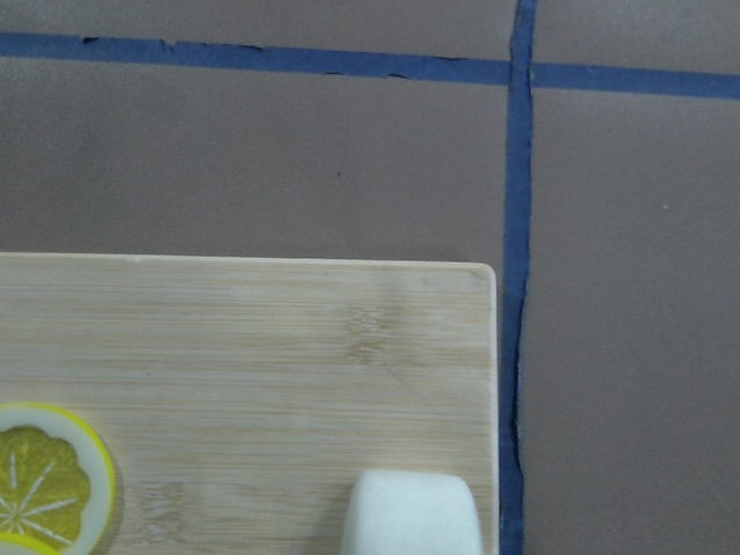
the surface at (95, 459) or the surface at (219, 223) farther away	The surface at (219, 223)
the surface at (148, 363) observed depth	177 millimeters
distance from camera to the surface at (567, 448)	189 millimeters
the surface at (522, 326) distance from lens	193 millimeters
